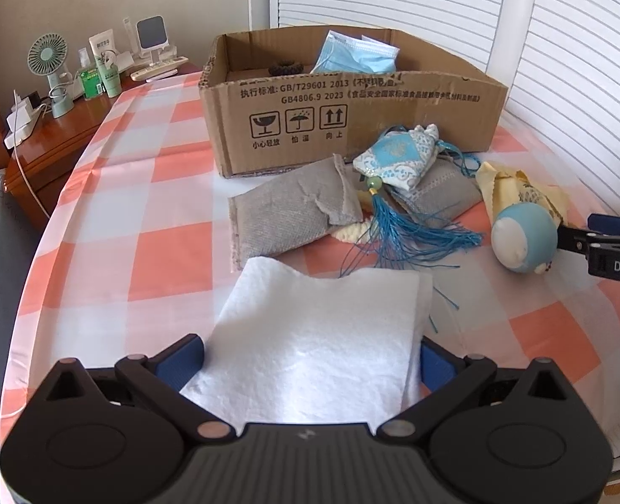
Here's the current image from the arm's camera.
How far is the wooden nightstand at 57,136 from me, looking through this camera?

Roughly 43.7 centimeters

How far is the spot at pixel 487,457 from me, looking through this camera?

Roughly 4.5 centimeters

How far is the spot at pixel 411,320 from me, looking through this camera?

Roughly 13.3 centimeters

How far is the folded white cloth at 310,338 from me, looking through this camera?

Roughly 13.8 centimeters

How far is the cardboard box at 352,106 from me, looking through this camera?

Roughly 20.8 centimeters

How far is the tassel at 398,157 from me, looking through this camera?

Roughly 19.7 centimeters

